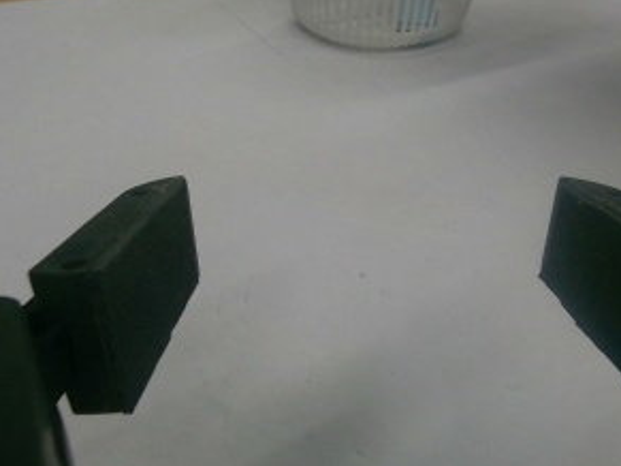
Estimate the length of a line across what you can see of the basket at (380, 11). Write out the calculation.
Physical span ~ 11.7 cm
Edges: (293, 13), (466, 13)
Apparent span = 466 - 293 = 173 px
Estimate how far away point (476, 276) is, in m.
0.174
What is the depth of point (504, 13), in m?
0.371
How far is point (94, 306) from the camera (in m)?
0.068
